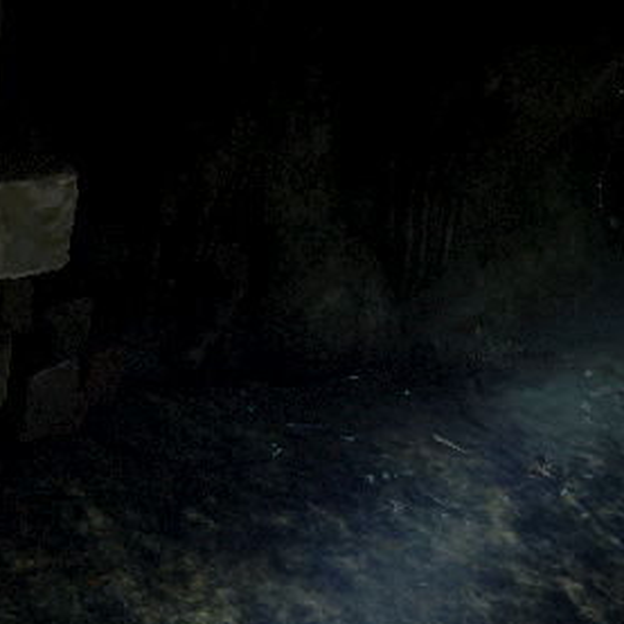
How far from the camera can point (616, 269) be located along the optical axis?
10.2 meters

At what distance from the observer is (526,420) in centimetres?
696

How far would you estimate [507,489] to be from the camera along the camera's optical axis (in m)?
5.52

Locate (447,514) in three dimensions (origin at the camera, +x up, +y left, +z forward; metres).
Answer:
(-1.39, -0.90, 4.90)

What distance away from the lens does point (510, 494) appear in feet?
17.9

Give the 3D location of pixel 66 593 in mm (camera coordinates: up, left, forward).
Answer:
(-1316, 1148, 3082)

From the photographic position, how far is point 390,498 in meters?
4.89

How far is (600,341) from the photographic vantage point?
29.9ft

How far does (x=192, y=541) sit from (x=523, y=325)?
576 centimetres

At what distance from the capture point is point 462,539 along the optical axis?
15.3 ft

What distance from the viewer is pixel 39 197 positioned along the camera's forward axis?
213cm

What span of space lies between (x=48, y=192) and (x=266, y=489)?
9.48 feet

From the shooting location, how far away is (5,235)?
2.07m

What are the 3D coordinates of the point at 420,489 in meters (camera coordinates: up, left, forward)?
(-1.27, -0.75, 5.11)
